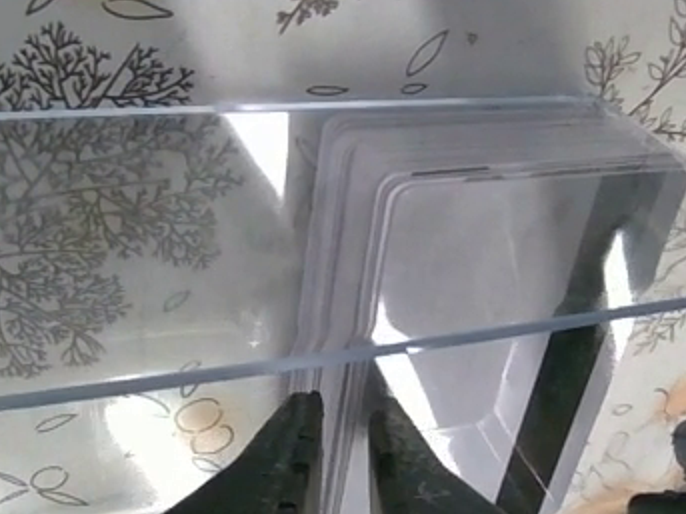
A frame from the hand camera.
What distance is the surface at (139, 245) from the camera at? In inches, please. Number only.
5.8
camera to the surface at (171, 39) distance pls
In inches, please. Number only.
5.1
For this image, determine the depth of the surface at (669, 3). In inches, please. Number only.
6.2
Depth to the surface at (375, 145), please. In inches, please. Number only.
5.5
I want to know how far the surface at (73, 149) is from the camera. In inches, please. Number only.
5.2
